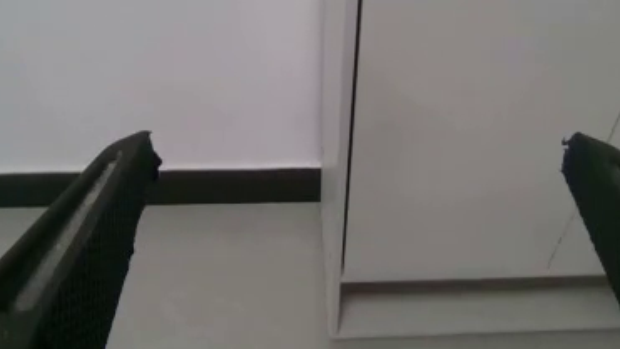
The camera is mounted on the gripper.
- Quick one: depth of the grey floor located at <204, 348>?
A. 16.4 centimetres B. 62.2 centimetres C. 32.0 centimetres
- B.
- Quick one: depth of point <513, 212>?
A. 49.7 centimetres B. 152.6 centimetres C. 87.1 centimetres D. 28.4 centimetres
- A.
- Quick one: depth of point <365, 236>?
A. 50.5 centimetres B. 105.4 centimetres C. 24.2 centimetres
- A.
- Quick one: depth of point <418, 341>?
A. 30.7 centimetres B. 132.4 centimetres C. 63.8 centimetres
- C.
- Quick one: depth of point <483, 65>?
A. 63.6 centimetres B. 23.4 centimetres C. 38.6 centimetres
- C.
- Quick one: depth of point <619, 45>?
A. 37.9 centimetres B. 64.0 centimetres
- A.
